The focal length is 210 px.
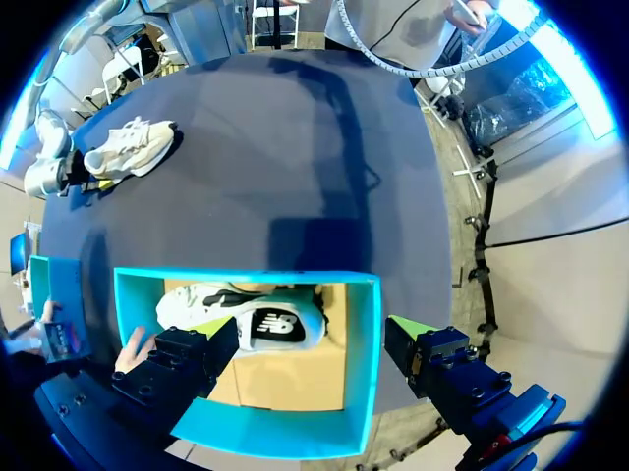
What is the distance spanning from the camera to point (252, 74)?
0.410 metres

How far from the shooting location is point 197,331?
0.078 metres

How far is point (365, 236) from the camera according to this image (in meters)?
0.370

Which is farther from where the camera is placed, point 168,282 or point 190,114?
point 190,114

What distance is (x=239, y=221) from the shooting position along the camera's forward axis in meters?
0.361

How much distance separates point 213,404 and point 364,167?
0.586 metres

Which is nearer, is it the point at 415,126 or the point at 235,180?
the point at 235,180

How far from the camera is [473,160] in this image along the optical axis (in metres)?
1.326

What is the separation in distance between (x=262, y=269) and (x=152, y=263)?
0.249 meters

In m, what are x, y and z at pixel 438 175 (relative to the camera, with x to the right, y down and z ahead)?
(0.290, -0.150, 0.400)

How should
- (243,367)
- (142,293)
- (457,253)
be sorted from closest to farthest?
1. (142,293)
2. (243,367)
3. (457,253)

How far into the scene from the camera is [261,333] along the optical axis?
286 mm

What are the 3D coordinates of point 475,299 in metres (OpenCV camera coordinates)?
(1.234, 0.454, 1.181)

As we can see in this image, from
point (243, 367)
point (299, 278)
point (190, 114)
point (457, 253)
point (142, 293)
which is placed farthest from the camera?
point (457, 253)

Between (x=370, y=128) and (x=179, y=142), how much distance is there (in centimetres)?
44.2

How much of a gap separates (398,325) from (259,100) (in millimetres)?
510

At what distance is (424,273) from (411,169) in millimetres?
221

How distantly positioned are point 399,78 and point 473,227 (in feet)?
4.302

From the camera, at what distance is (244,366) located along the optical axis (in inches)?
12.71

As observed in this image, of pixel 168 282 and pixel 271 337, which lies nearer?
pixel 271 337

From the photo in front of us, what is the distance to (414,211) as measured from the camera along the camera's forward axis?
383mm

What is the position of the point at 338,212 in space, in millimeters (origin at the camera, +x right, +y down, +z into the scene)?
(46, -50, 373)

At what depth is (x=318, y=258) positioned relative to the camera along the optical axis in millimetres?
360
